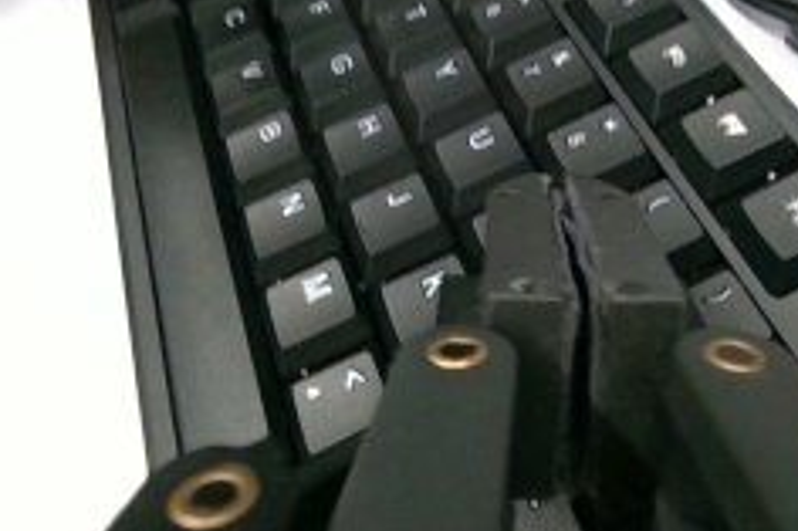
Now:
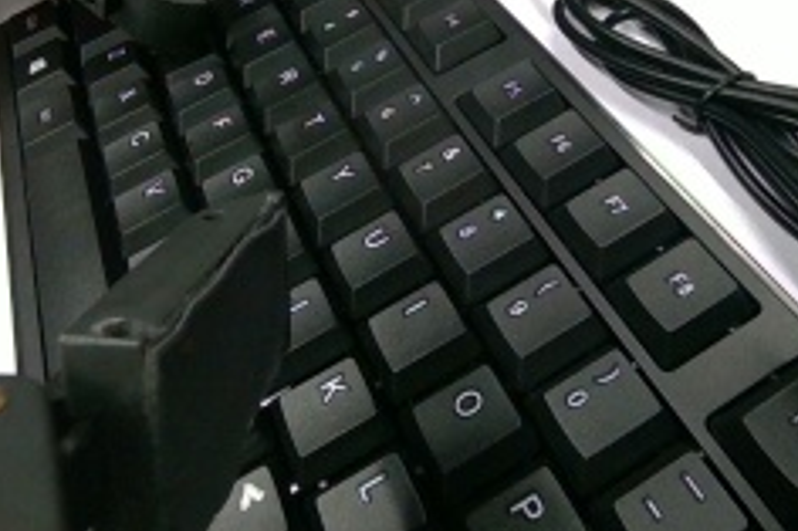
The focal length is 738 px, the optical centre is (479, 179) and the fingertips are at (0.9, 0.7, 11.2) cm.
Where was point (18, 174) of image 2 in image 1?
[110, 44]
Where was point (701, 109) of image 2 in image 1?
out of view
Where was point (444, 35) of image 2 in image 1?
out of view
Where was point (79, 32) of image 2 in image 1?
out of view
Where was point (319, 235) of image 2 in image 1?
[420, 129]
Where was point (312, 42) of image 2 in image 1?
out of view
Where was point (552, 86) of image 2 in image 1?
out of view
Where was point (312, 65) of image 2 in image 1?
out of view
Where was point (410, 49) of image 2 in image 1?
out of view
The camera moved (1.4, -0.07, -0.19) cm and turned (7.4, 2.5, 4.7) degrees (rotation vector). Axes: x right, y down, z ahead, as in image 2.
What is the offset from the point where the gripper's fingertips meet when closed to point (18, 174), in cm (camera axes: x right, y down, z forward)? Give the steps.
Match in image 1: (110, 44)
Lens distortion: small
Corrected for the turn = (110, 44) rotated by (-7.4, -2.5, -4.7) degrees = (68, 171)
Shift in x = 68 - 18 = 50 px
Pixels from centre = 68 - 479 = -411 px
Depth = (focal length · move right - pixels from centre · move ahead) / shift = (738 · 1.4 - (-411) · (-0.19)) / 50 = (1033.2 - 78.09) / 50 = 955.11 / 50 = 19.1 cm
Right of the camera = (x - centre x) · depth / focal length = (18 - 479) · 19.1 / 738 = -11.9 cm
Down from the camera = (y - centre y) · depth / focal length = (174 - 179) · 19.1 / 738 = -0.1 cm
From the fingertips = (right, down, depth) - fingertips = (-11.9, -0.1, 19.1) - (0.9, 0.7, 11.2) = (-12.8, -0.8, 7.9) cm
Between the fingers? no
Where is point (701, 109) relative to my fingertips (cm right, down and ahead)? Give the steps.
Match in image 1: out of view, so can't triangulate
Estimated depth ≈ 16.1 cm
Right of the camera = (x - centre x) · depth / focal length = (701 - 479) · 16.1 / 738 = 4.8 cm
Down from the camera = (y - centre y) · depth / focal length = (109 - 179) · 16.1 / 738 = -1.5 cm
From the fingertips = (right, down, depth) - fingertips = (4.8, -1.5, 16.1) - (0.9, 0.7, 11.2) = (3.9, -2.2, 4.9) cm
Between the fingers? no
